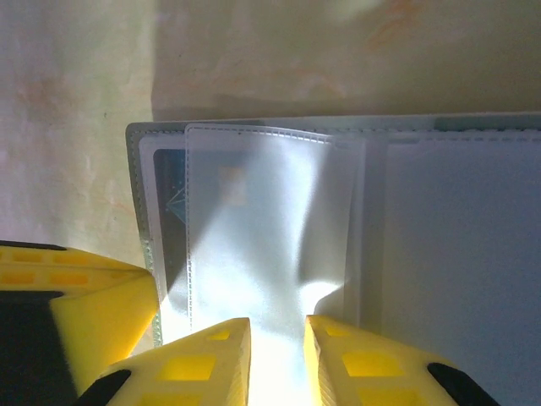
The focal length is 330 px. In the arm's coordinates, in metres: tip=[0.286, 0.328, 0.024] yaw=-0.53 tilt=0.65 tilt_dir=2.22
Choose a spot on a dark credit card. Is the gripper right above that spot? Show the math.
Dark credit card: pixel (169, 219)
Where the gripper would land: (289, 324)
Error right in the picture ≈ -0.044 m
Error up in the picture ≈ 0.028 m
Picture right, in the arm's axes = (cos(yaw), sin(yaw)) = (cos(-0.53), sin(-0.53)) = (0.863, -0.506)
Picture up, in the arm's axes = (-sin(yaw), cos(yaw)) = (0.506, 0.863)
Move = error right × picture right + error up × picture up = -0.044 × (0.863, -0.506) + 0.028 × (0.506, 0.863) = (-0.024, 0.046) m
Goal = tip + move = (0.286, 0.328) + (-0.024, 0.046) = (0.262, 0.374) m
Length of the move = √((-0.024)² + 0.046²) = 0.052 m
Lined up (within 0.02 m)? 0.052 ≥ 0.02, so no
